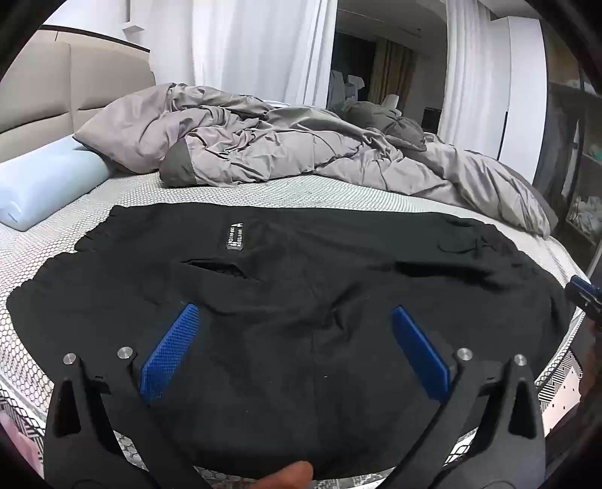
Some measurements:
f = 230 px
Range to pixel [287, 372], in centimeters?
14.2 centimeters
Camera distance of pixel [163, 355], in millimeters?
68 millimeters
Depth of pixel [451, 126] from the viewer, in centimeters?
191.4 centimeters
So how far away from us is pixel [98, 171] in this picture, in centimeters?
43.6 centimeters
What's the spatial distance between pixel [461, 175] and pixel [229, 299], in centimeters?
78.1 centimeters
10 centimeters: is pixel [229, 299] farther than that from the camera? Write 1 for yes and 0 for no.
1
